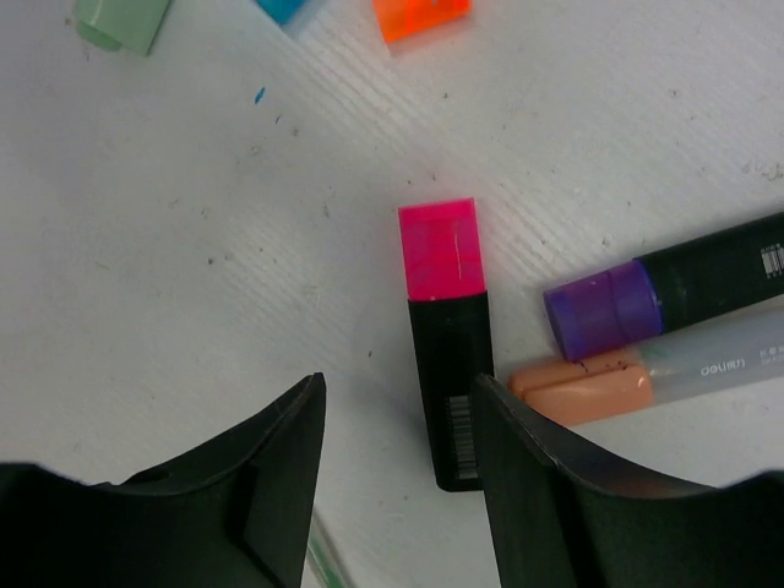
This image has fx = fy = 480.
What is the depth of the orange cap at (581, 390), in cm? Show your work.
Real size ≈ 1.9 cm
Opposite edges: (575, 363), (588, 420)
Size in pixels = √((588 − 575)² + (420 − 363)²) = 58 px
Distance = focal length × real size / size in pixels = 480 × 1.9 / 58 = 15.7 cm
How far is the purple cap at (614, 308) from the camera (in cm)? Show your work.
Real size ≈ 3.3 cm
Opposite edges: (554, 330), (654, 294)
Size in pixels = √((654 − 554)² + (330 − 294)²) = 106 px
Distance = focal length × real size / size in pixels = 480 × 3.3 / 106 = 14.9 cm
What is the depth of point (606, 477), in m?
0.07
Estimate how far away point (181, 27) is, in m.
0.17
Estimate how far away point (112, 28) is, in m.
0.16
